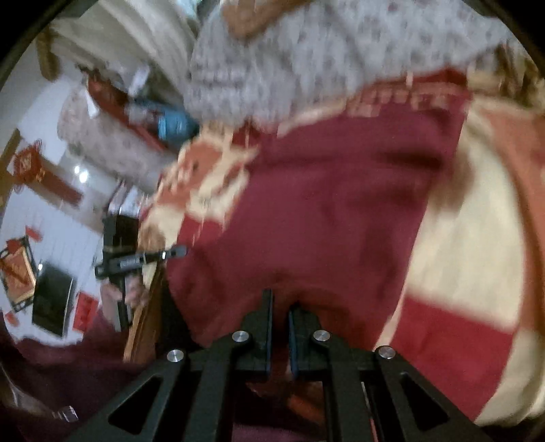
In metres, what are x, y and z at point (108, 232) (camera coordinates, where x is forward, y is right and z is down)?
(0.273, -0.280, -0.014)

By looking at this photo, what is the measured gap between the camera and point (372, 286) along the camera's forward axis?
0.575ft

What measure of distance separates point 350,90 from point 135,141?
154.1 centimetres

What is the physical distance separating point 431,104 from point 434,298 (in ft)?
1.104

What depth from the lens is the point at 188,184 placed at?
661mm

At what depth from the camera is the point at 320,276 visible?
215 millimetres

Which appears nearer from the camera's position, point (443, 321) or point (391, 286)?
point (443, 321)

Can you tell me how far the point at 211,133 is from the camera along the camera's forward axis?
28.71 inches

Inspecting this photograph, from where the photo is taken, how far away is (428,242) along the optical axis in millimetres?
157

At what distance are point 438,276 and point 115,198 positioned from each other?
1850 millimetres

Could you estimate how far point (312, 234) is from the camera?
0.257 meters

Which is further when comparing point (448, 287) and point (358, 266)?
point (358, 266)

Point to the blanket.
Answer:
[477, 272]

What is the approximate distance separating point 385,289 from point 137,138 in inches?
68.10

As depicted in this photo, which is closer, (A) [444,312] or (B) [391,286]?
(A) [444,312]

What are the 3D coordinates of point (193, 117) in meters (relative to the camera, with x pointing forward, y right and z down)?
(0.875, -0.410, -0.628)

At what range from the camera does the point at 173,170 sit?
75.0 centimetres

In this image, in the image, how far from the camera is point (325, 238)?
0.240m
